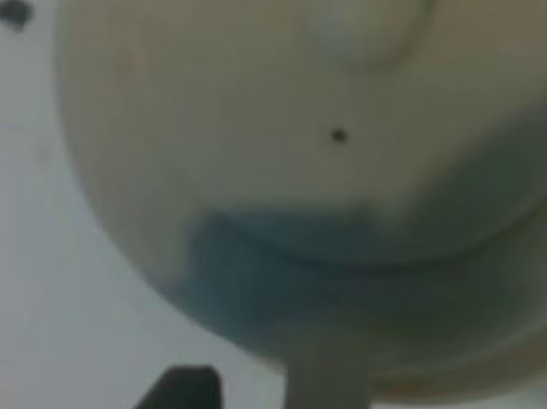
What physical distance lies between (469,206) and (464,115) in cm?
1.1

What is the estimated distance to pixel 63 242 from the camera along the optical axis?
190 mm

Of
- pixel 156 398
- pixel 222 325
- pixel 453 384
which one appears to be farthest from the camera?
pixel 453 384

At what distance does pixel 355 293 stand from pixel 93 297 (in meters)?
0.08

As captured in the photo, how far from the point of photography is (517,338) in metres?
0.13

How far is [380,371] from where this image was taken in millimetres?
126

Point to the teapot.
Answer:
(358,68)

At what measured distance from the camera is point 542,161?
118mm

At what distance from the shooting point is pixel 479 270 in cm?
12.2

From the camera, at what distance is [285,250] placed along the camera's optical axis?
0.398 ft

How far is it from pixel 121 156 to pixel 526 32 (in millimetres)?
53

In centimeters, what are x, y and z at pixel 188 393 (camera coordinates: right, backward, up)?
(-0.9, -10.9, -2.0)

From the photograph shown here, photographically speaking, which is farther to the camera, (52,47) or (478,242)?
(52,47)

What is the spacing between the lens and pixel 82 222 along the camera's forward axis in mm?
190

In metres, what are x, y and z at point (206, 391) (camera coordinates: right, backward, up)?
(-0.007, -0.109, -0.020)

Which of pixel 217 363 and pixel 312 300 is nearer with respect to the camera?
pixel 312 300

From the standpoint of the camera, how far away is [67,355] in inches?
7.48
